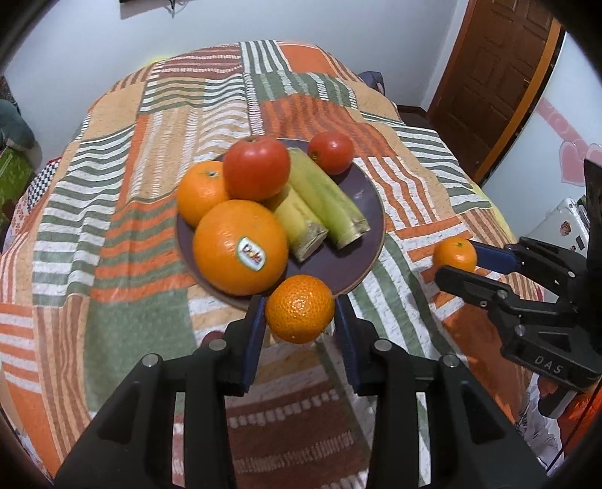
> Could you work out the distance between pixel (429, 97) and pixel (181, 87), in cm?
217.0 centimetres.
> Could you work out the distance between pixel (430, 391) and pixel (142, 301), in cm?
20.6 centimetres.
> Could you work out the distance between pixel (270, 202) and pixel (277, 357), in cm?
11.6 centimetres.
